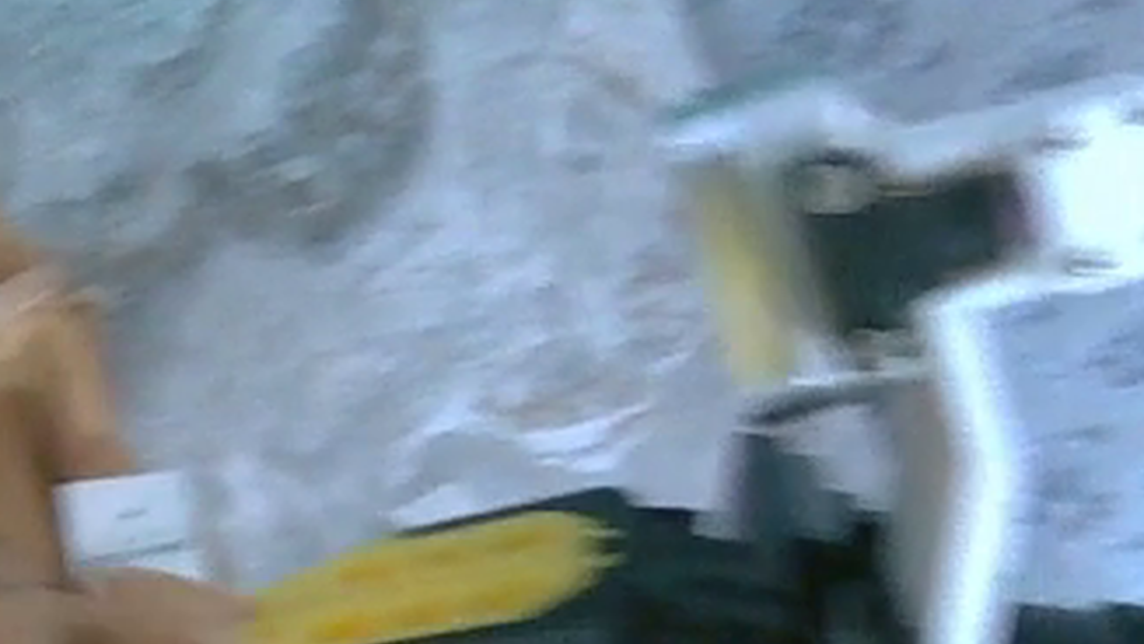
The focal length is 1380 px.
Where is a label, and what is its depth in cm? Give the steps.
Position in the image: (134, 519)
Opposite edges: (65, 541), (196, 523)
Apparent span = sqrt((196 - 65)^2 + (541 - 523)^2) = 132 px
Real span: about 2.7 cm
Distance = focal length * real span / apparent span = 1380 * 2.7 / 132 = 28.2 cm
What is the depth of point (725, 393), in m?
0.497
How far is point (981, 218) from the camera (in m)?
0.149
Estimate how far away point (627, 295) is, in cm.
46.7
